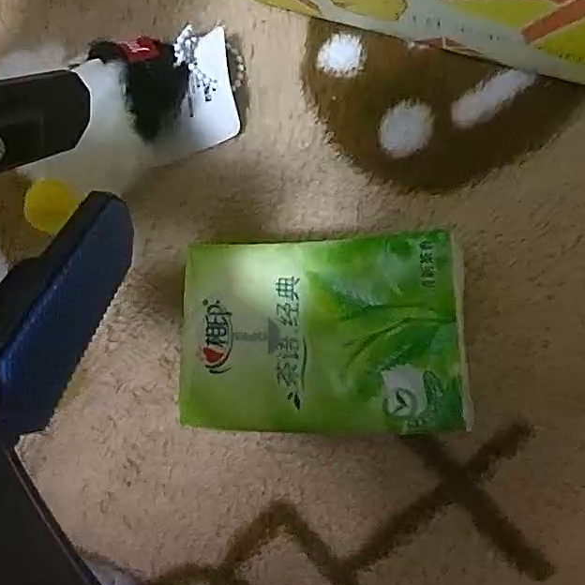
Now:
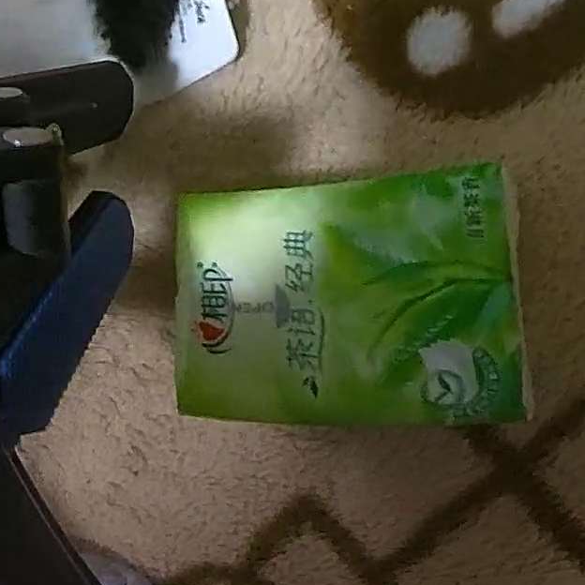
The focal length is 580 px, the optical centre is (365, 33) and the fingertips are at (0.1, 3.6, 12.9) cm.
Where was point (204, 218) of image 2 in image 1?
[209, 264]
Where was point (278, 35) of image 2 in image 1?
[274, 117]
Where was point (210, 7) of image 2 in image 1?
[216, 89]
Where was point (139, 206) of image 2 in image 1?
[150, 251]
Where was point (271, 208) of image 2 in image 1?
[264, 258]
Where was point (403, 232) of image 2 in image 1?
[371, 280]
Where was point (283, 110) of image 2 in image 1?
[276, 179]
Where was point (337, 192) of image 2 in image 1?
[318, 248]
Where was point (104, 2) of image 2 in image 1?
[132, 82]
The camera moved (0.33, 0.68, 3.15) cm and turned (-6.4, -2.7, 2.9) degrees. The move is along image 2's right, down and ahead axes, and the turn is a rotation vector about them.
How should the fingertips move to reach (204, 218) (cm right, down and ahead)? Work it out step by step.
In image 1: (209, 264)
Lens distortion: too large to triangulate
Estimated depth: about 11.9 cm
Right of the camera: about -3.5 cm
Down from the camera: about 4.1 cm
From the fingertips = (right, down, depth) - fingertips = (-3.5, 4.1, 11.9) - (0.1, 3.6, 12.9) = (-3.6, 0.5, -1.0) cm
Between the fingers? maybe
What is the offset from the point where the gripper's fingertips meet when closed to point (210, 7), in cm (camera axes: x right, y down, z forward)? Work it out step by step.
In image 1: (216, 89)
Lens distortion: small
Corrected for the turn = (216, 89) rotated by (6.4, 2.7, -2.9) degrees = (247, 30)
Parallax in x = 247 - 210 = 37 px
Pixels from centre = 247 - 365 = -118 px
Depth = (focal length * move right - pixels from centre * move ahead) / parallax = (580 * 0.33 - (-118) * 3.15) / 37 = (191.4 - (-371.7)) / 37 = 563.1 / 37 = 15.2 cm
Right of the camera = (x - centre x) * depth / focal length = (210 - 365) * 15.2 / 580 = -4.1 cm
Down from the camera = (y - centre y) * depth / focal length = (7 - 33) * 15.2 / 580 = -0.7 cm
From the fingertips = (right, down, depth) - fingertips = (-4.1, -0.7, 15.2) - (0.1, 3.6, 12.9) = (-4.2, -4.3, 2.3) cm
Between the fingers? no
